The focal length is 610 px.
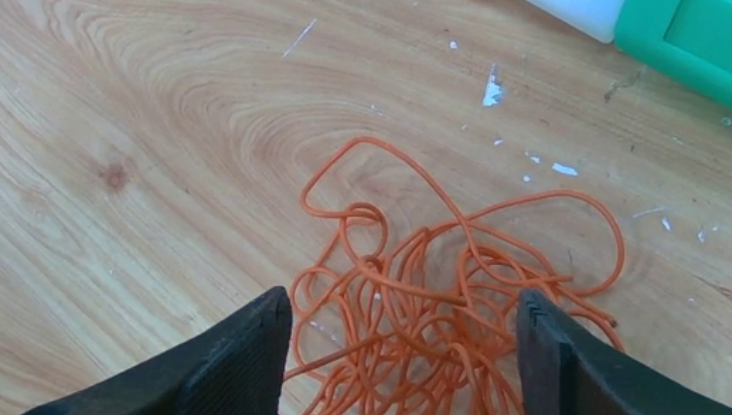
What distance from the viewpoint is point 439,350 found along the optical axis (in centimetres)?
19.7

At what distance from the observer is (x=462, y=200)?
21.7 centimetres

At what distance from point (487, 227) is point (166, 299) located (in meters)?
0.134

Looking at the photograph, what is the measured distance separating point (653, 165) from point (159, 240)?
197 millimetres

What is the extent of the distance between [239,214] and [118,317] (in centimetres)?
6.7

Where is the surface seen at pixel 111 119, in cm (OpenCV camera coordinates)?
(-11.9, -4.1, 30.1)

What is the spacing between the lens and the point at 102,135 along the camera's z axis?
300mm

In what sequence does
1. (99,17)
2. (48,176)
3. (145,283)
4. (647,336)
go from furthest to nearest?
(99,17)
(48,176)
(145,283)
(647,336)

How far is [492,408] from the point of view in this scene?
188 millimetres

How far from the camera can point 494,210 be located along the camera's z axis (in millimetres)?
210

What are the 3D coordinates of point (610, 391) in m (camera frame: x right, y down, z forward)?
(0.034, 0.025, 0.080)

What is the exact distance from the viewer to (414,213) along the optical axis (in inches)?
8.76

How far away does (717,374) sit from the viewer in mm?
166

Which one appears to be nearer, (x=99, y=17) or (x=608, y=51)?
(x=608, y=51)

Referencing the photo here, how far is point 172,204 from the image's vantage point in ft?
0.882

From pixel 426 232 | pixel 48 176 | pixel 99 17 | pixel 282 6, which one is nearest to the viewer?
pixel 426 232

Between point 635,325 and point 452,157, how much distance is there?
0.087 m

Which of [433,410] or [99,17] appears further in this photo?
[99,17]

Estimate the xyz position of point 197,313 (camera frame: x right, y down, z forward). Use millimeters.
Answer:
(-65, 42, 245)

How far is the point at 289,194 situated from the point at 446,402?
0.337ft

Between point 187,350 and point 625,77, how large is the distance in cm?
17.3

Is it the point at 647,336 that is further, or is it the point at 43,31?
the point at 43,31

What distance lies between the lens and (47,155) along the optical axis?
310 mm
